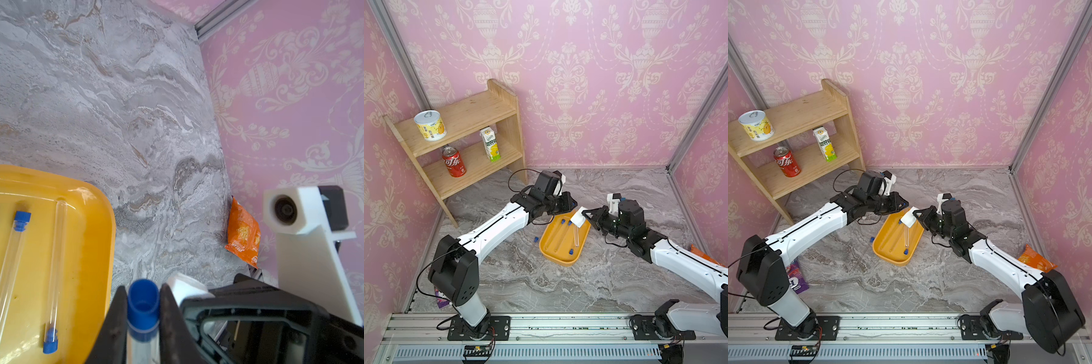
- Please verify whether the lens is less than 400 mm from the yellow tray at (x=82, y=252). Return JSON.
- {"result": true}
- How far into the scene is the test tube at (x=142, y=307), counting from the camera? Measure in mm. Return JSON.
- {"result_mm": 87}
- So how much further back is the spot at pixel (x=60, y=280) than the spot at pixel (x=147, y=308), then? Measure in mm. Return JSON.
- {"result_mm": 145}
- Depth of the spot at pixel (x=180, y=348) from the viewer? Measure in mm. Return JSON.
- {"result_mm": 63}
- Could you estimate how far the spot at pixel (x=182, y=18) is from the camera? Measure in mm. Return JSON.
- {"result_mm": 553}
